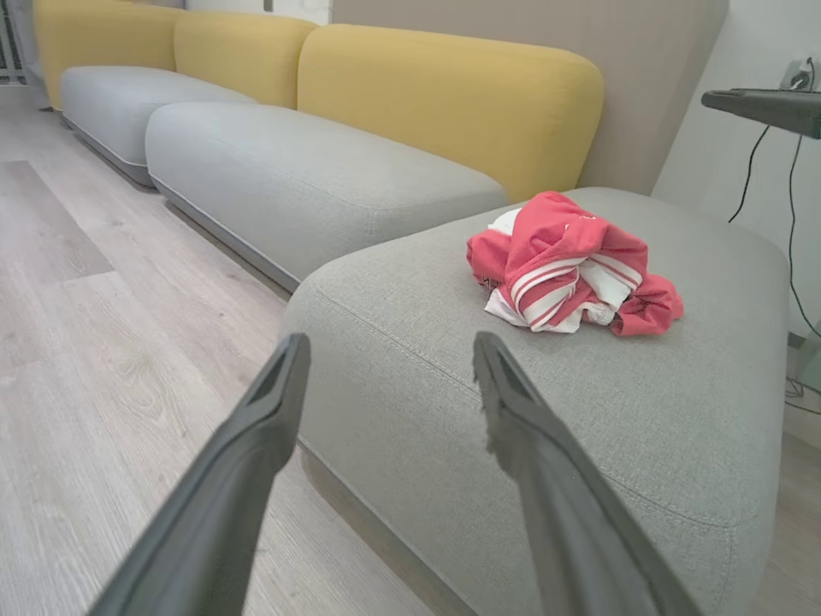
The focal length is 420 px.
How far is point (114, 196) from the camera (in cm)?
151.4
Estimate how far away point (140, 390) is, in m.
0.753
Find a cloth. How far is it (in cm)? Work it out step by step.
Position in the image: (559, 263)
Edges: (467, 258), (647, 265)
Size in the image = sqrt((647 - 467)^2 + (265 - 258)^2) = 180 px
Real size: about 18.8 cm
Depth = focal length * real size / size in the image = 420 * 18.8 / 180 = 43.9 cm
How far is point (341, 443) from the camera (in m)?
0.507
